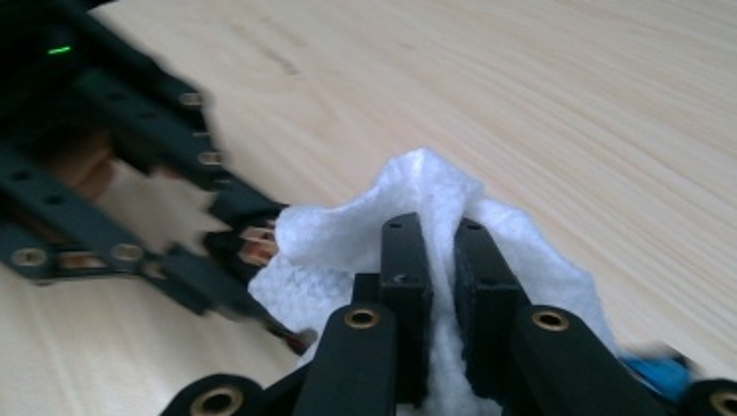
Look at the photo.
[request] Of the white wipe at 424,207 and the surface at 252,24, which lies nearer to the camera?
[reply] white wipe at 424,207
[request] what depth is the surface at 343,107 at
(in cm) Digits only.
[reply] 27.1
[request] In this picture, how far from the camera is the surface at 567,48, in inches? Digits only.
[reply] 12.0
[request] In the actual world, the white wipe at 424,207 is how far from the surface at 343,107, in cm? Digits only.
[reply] 17.6
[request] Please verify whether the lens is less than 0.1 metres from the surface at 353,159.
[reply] Nope
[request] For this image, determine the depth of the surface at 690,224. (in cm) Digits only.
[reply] 20.0
